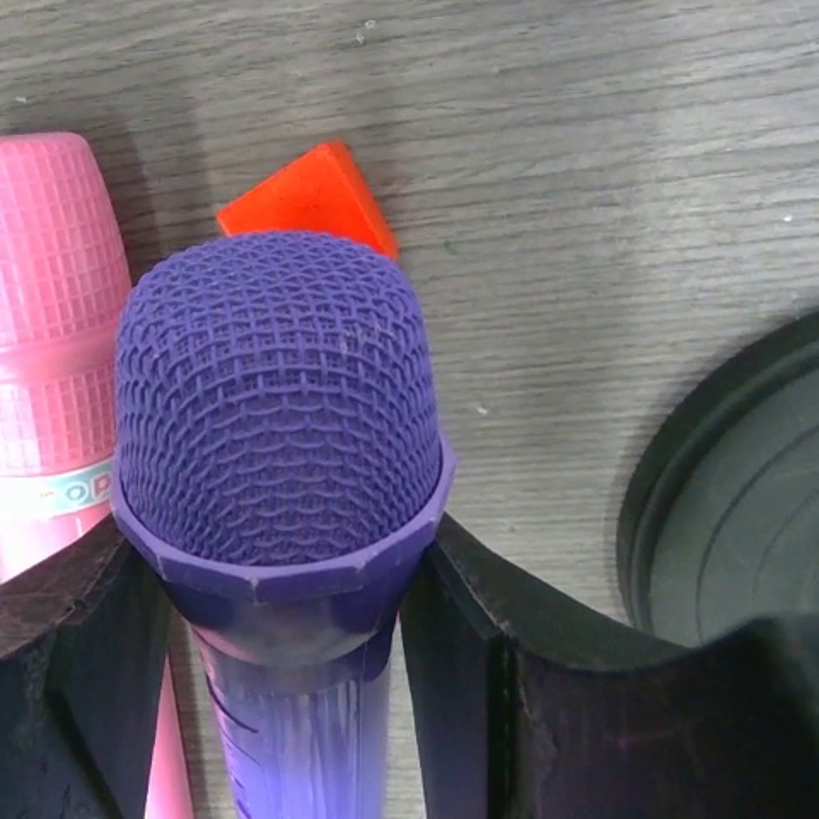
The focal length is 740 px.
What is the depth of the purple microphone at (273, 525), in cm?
10.4
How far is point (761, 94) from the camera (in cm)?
13.4
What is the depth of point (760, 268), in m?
0.14
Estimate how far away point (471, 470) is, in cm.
16.9
